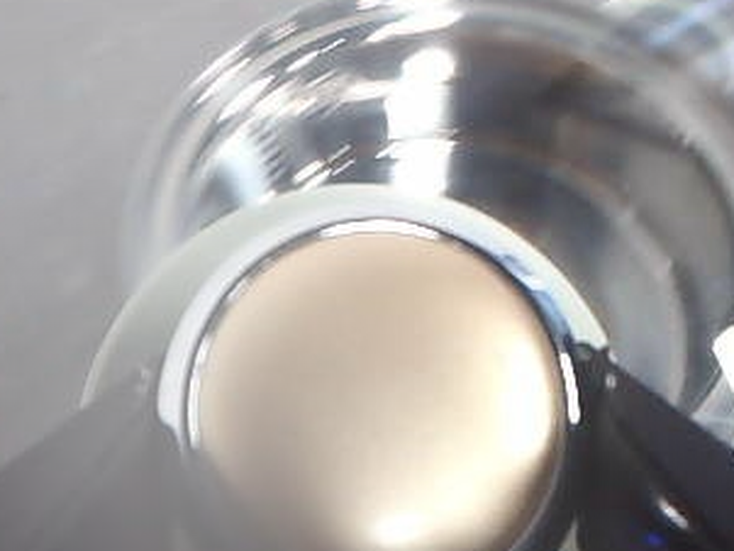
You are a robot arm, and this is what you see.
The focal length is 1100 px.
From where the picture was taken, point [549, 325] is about 11.7 cm away.
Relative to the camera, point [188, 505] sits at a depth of 11.3 cm.
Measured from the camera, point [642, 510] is 10.2 cm away.
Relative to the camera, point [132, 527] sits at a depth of 10.9 cm.
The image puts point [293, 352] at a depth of 11.3 cm.
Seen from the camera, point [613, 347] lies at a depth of 21.3 cm.
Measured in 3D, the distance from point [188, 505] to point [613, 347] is 12.0 cm.
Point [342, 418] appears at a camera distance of 11.1 cm.
